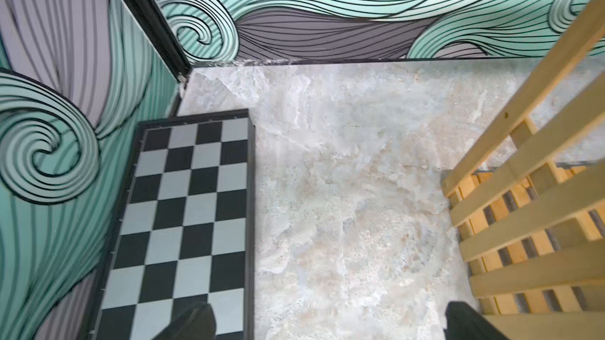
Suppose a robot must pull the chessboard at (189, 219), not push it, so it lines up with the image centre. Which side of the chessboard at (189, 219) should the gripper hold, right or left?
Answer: right
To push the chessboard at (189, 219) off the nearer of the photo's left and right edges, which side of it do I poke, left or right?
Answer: right
